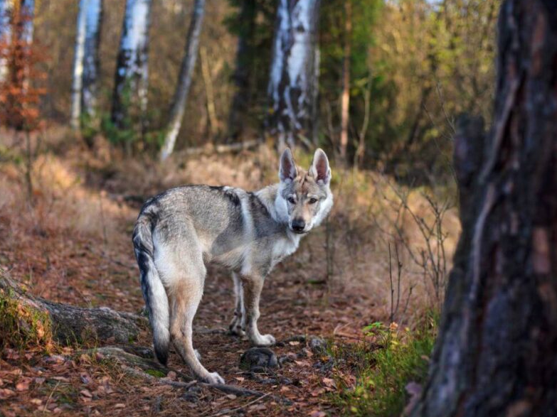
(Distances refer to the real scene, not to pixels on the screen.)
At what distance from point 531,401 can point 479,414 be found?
0.75 feet

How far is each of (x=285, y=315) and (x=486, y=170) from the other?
453 centimetres

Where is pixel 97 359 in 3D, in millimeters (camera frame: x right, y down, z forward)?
(-1389, 1154, 4526)

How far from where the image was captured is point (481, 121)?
2912 millimetres

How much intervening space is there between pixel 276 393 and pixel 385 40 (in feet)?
43.0

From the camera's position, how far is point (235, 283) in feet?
20.7

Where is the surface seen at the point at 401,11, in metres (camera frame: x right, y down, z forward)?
(2.95, -4.73, 14.27)

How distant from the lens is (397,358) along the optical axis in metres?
4.08

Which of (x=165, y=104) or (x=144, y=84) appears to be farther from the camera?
(x=165, y=104)

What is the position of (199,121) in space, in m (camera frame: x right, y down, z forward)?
(-2.11, -2.34, 15.80)

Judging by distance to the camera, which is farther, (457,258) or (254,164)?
(254,164)

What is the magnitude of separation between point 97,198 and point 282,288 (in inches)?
183

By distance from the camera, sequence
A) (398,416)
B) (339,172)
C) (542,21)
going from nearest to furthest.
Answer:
(542,21) → (398,416) → (339,172)

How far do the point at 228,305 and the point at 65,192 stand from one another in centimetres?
430

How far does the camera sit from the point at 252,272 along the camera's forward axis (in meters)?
5.85

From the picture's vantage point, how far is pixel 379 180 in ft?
29.2

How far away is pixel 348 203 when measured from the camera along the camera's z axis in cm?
937

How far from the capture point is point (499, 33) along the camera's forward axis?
269 centimetres

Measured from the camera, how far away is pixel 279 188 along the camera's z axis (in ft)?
20.4

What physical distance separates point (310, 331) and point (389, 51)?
10.9 meters

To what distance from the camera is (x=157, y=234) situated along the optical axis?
200 inches

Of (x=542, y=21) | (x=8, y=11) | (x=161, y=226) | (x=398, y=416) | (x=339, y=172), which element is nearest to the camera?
(x=542, y=21)

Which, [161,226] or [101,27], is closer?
[161,226]
